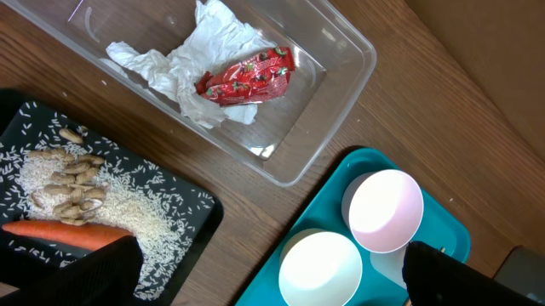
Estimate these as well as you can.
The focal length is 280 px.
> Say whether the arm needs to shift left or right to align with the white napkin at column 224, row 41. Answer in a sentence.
In the photo, the white napkin at column 224, row 41 is found to the left of the gripper.
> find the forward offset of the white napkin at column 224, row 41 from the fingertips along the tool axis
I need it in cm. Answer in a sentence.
The forward offset of the white napkin at column 224, row 41 from the gripper's fingertips along the tool axis is 28.3cm.
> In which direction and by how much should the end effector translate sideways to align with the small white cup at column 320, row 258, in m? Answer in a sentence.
With respect to the gripper tips, the lateral displacement of the small white cup at column 320, row 258 is 0.069m right.
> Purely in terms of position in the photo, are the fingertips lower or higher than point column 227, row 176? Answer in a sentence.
The fingertips are lower in the photo.
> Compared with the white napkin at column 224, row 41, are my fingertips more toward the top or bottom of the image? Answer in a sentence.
The fingertips are closer to the bottom edge than the white napkin at column 224, row 41.
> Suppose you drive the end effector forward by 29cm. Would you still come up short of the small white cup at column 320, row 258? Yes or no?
No.
